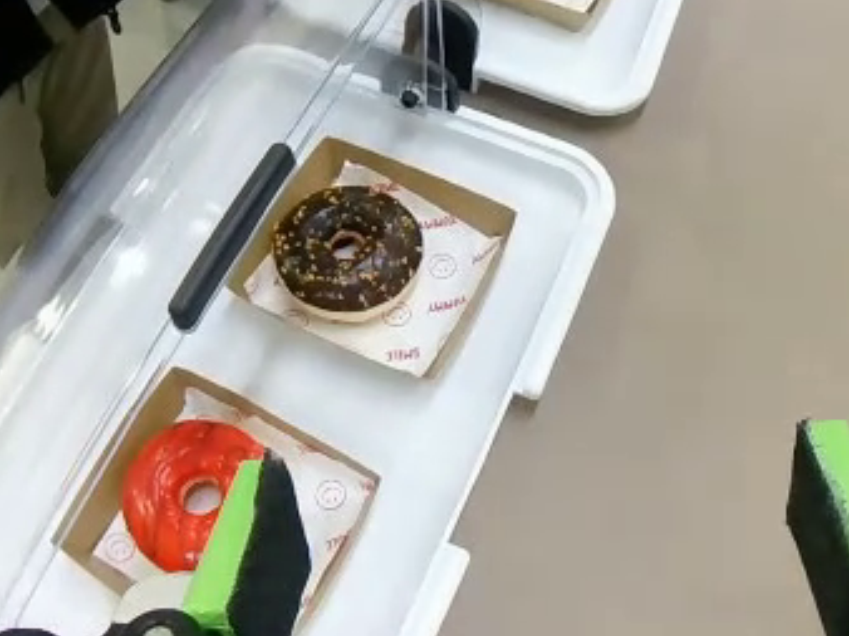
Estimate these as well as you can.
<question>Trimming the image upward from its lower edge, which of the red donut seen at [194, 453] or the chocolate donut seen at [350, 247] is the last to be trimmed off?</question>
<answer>the chocolate donut</answer>
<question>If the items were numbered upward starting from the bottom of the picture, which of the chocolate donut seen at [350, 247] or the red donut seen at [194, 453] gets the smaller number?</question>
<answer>the red donut</answer>
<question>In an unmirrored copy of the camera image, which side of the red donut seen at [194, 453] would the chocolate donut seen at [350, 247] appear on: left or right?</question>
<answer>right</answer>
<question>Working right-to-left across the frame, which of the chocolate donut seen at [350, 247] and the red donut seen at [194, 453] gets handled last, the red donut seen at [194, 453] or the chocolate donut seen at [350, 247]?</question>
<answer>the red donut</answer>
